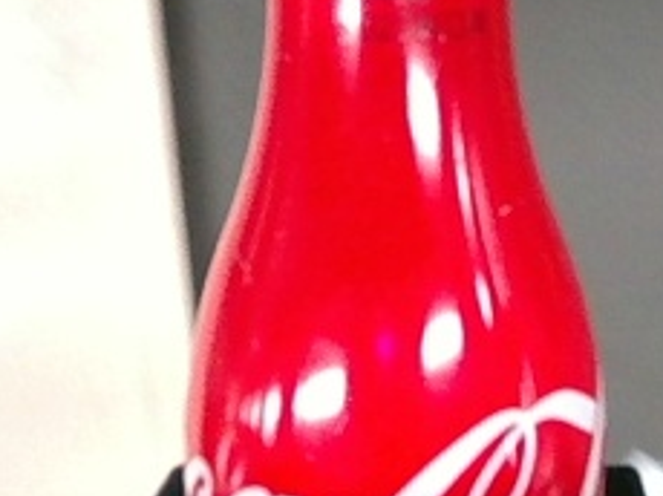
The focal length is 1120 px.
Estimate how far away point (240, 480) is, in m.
0.12
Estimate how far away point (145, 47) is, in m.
0.37
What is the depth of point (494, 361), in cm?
11.5
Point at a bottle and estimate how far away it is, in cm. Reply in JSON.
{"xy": [393, 471], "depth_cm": 11.1}
